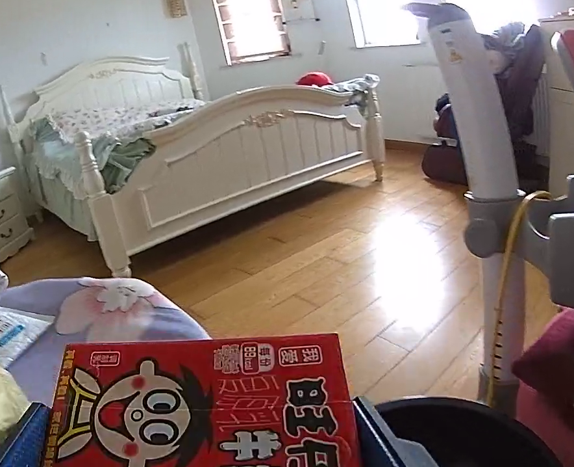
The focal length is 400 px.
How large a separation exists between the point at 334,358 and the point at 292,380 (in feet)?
0.04

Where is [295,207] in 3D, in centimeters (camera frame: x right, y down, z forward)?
(5.1, -14.5, 226.6)

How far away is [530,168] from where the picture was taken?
2.25 metres

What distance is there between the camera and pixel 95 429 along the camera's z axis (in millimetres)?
87

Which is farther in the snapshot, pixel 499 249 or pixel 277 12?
pixel 277 12

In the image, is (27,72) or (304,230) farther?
(27,72)

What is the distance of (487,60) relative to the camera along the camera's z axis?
16.94 inches

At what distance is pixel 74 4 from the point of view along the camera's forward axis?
9.340ft

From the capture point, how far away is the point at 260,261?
169.5 centimetres

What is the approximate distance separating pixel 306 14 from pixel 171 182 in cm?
285.7

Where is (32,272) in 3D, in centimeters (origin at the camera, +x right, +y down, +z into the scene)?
(-142.5, 18.2, 193.0)

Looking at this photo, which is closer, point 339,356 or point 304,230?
point 339,356

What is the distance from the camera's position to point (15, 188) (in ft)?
7.81

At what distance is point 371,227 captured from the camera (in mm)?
1912

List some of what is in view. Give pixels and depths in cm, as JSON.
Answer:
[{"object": "red milk carton", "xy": [202, 418], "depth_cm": 9.2}]

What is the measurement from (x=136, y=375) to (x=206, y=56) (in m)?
4.21

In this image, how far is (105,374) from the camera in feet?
0.33

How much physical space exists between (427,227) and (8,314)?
1.81 meters
